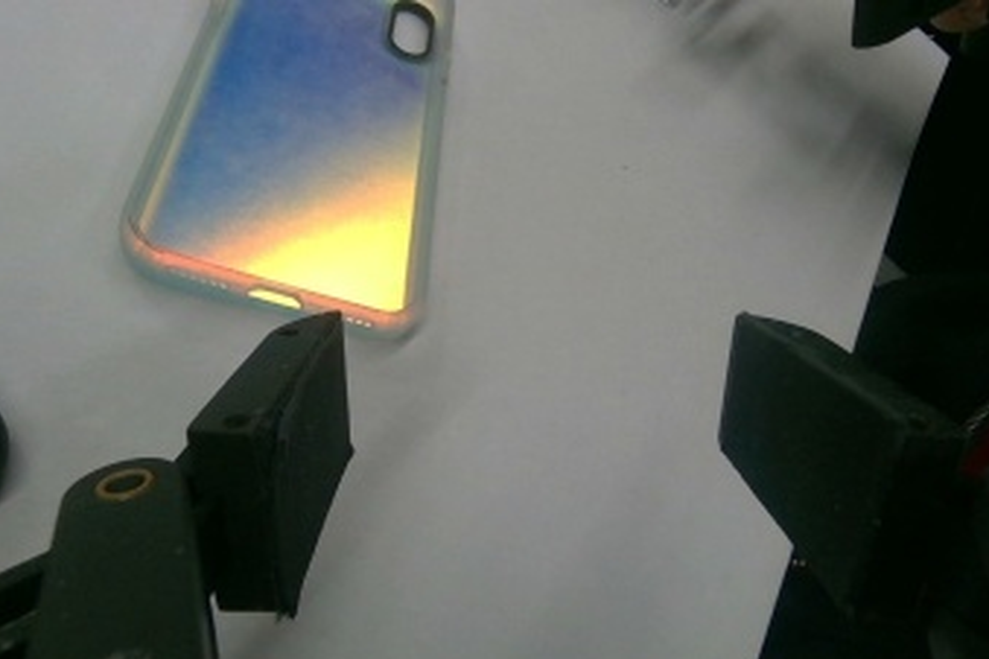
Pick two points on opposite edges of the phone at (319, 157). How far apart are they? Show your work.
Actual size ~ 8.0 cm
Endpoints: (156, 140), (437, 170)
Apparent size = sqrt((437 - 156)**2 + (170 - 140)**2) = 283 px
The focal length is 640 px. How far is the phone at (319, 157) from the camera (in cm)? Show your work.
Depth = focal length * actual size / apparent size = 640 * 8.0 / 283 = 18.1 cm
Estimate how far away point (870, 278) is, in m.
0.280
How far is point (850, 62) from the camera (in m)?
0.375
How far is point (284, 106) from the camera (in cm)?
18.9
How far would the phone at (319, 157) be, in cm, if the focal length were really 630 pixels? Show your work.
Depth = focal length * actual size / apparent size = 630 * 8.0 / 283 = 17.8 cm
